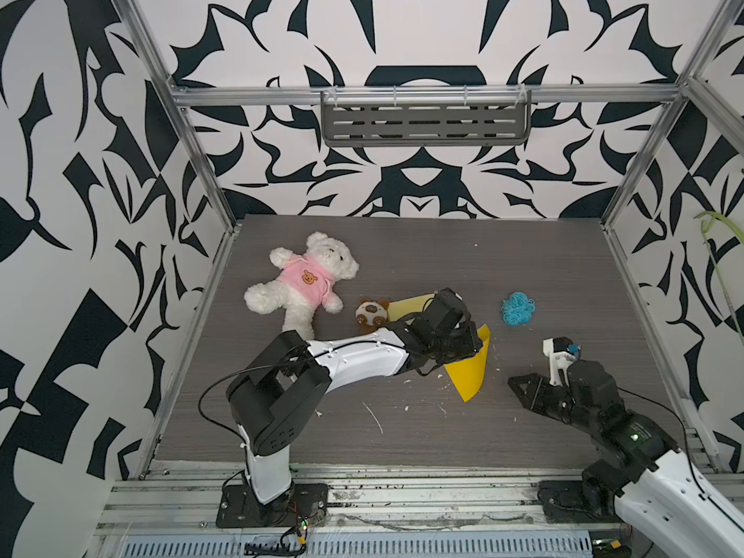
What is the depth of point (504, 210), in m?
1.247
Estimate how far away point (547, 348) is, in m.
0.763
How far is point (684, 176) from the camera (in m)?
0.951
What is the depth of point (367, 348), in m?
0.578
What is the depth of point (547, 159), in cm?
111.3
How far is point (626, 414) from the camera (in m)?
0.622
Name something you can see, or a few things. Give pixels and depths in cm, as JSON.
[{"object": "turquoise yarn ball", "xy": [517, 309], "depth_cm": 99.9}, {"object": "white perforated cable duct", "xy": [131, 548], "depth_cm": 71.1}]
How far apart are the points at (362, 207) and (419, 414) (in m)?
0.639
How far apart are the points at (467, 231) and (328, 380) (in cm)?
85.6
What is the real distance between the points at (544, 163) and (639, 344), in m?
0.535
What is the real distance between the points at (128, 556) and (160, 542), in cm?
5.4
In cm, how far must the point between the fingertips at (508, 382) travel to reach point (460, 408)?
13.4
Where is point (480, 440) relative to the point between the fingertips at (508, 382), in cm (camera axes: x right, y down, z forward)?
-4.9, 13.0, 3.2
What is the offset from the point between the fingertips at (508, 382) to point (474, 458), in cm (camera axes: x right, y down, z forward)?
-6.7, 15.5, 0.6
